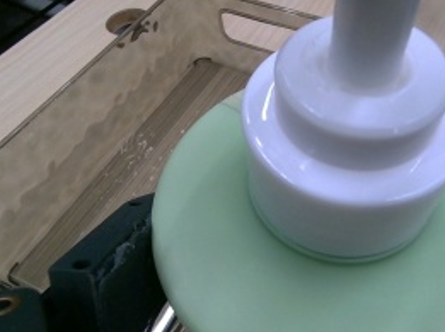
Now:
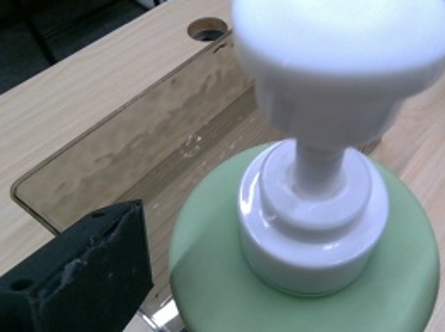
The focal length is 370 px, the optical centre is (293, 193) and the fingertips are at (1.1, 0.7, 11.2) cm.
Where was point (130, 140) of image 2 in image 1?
[57, 151]
